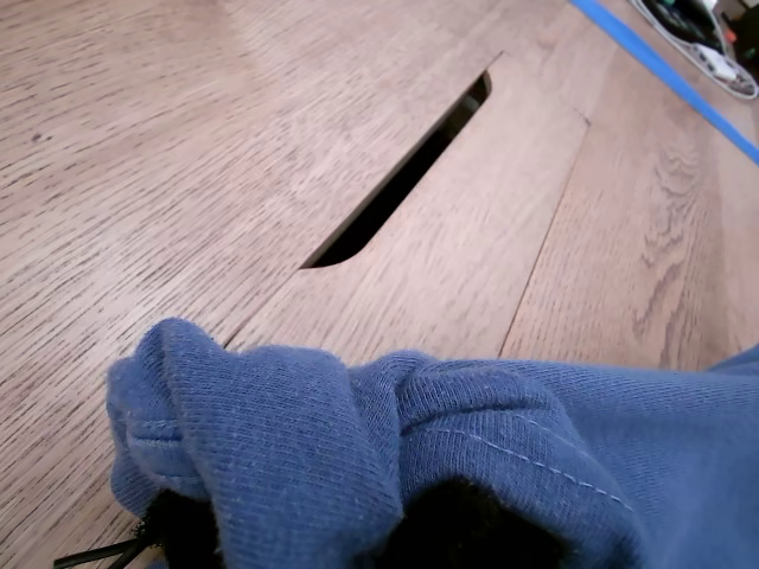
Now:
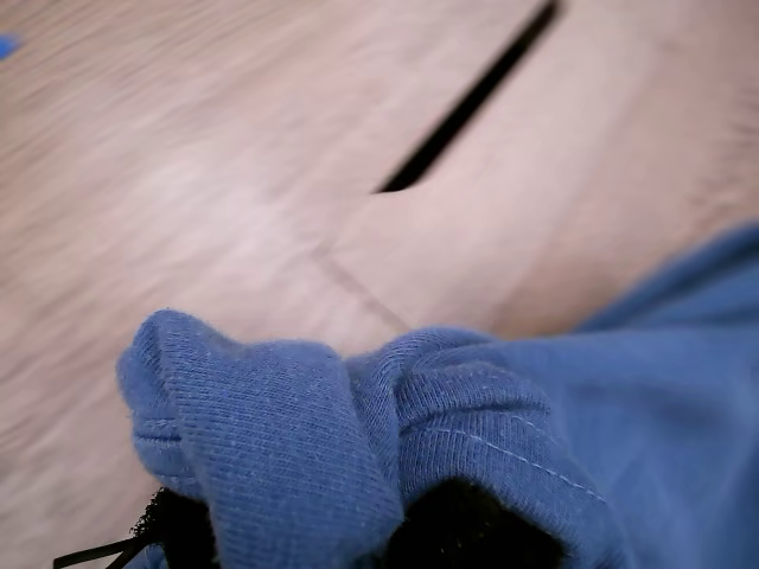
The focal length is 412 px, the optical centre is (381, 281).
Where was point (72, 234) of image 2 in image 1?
out of view
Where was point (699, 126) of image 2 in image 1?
[633, 192]
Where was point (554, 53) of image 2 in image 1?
[487, 128]
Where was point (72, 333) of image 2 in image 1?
out of view
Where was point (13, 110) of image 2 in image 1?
out of view
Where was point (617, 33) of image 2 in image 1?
[542, 112]
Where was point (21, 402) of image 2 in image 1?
out of view
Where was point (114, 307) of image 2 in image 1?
out of view
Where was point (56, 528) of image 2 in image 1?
out of view
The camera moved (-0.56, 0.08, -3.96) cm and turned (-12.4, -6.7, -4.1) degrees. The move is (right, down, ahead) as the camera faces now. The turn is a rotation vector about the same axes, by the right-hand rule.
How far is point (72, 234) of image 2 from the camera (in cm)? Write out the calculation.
Same point in image 1: out of view, so can't triangulate
Estimated depth ≈ 15.1 cm
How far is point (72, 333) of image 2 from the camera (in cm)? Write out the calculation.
Same point in image 1: out of view, so can't triangulate
Estimated depth ≈ 14.3 cm
